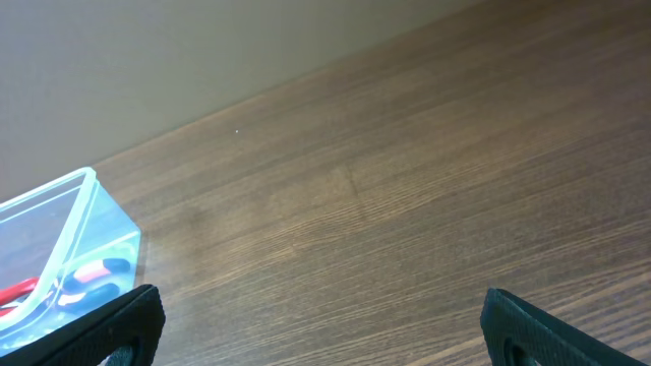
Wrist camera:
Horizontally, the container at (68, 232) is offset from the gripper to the left.
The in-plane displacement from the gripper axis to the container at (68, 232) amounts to 21.0 centimetres to the left and 7.8 centimetres down.
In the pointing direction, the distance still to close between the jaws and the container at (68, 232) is 15.4 centimetres.
